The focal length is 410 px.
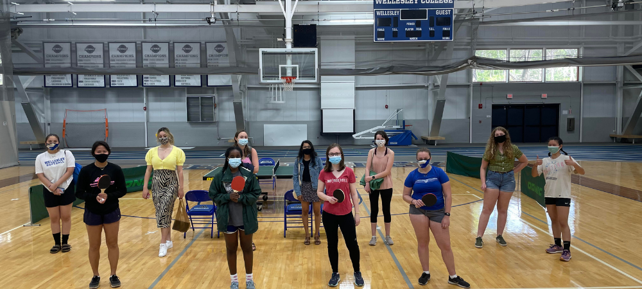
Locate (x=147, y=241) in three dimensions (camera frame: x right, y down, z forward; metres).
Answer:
(-2.74, 1.53, 6.40)

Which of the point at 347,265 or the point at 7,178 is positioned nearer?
the point at 347,265

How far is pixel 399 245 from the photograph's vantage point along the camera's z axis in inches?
239

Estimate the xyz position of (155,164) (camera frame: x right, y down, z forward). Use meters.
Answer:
(-2.21, 0.26, 5.40)

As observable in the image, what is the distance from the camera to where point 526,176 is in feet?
31.4

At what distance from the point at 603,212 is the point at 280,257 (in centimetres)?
646

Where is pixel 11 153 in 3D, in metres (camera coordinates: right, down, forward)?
(-11.47, 0.32, 15.02)

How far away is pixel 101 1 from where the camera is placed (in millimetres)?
15531

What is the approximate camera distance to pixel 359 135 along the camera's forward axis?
2238 centimetres

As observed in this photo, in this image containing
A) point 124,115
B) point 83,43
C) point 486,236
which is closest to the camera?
point 486,236

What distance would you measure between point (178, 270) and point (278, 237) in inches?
71.6

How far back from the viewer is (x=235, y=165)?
4.08 meters

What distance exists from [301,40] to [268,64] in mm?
4496

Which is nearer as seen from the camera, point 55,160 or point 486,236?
point 55,160

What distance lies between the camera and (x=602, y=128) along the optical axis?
2322 centimetres

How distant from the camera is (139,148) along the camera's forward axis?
2234 centimetres

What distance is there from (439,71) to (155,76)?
14744mm

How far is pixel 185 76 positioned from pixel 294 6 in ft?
35.1

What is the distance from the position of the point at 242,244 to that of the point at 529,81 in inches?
914

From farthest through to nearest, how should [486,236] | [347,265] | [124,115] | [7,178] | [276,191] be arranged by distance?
[124,115], [7,178], [276,191], [486,236], [347,265]

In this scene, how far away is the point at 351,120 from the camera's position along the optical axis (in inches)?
866

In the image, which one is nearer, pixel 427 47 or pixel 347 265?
pixel 347 265

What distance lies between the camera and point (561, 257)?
17.3 feet
